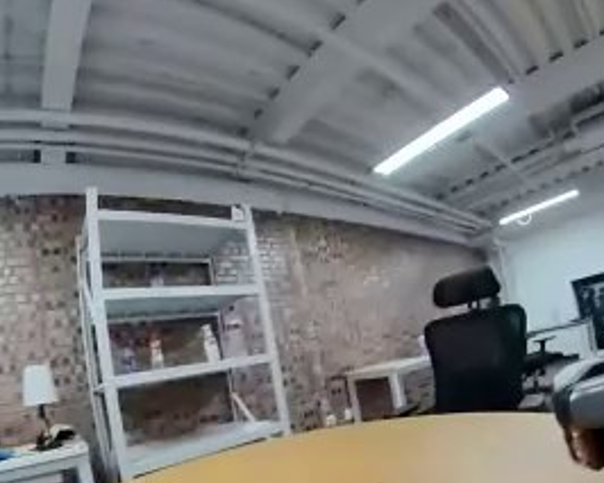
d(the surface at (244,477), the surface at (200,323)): 1.89 m.
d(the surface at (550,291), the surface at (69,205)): 5.61 m.
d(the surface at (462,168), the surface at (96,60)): 3.93 m.
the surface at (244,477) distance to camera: 0.53 m.
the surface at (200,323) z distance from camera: 2.32 m.
